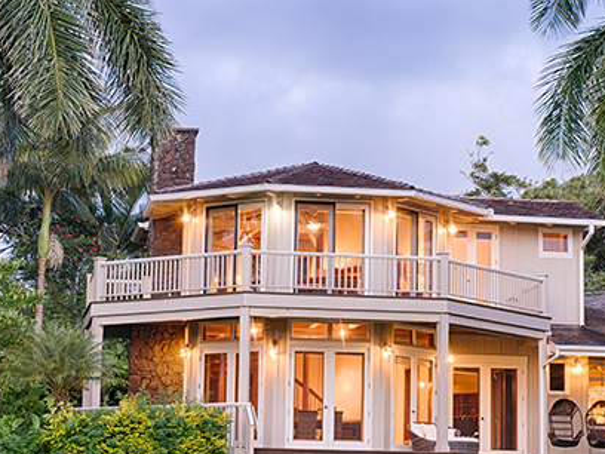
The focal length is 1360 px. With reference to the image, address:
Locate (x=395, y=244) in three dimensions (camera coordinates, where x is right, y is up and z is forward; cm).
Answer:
(191, -35, 2803)

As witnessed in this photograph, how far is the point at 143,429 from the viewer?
22743 millimetres

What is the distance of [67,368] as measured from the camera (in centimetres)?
2409

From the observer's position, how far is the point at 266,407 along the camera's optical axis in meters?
26.8

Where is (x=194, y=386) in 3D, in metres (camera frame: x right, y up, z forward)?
(-2.14, -3.18, 27.75)

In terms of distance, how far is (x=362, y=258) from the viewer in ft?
86.6

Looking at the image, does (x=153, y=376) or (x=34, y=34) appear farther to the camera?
(x=153, y=376)

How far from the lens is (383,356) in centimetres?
2708

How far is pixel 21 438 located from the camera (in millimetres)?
22292

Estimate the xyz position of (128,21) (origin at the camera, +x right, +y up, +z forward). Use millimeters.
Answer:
(-1984, 2341, 15521)

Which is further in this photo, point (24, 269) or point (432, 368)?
point (24, 269)

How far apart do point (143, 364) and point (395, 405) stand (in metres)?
5.42

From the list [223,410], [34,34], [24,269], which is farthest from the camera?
[24,269]

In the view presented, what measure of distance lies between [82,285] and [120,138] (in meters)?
27.0

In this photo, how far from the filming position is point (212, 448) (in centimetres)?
2299

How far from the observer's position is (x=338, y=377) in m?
27.1

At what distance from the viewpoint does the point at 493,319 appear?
87.8ft

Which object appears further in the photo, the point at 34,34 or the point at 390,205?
the point at 390,205

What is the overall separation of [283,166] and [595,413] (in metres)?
8.69

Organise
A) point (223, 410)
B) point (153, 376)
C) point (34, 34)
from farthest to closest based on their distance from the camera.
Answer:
point (153, 376)
point (223, 410)
point (34, 34)

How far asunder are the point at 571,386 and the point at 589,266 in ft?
49.9

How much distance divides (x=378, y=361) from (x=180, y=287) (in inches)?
164

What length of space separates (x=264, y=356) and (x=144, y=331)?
10.9 feet
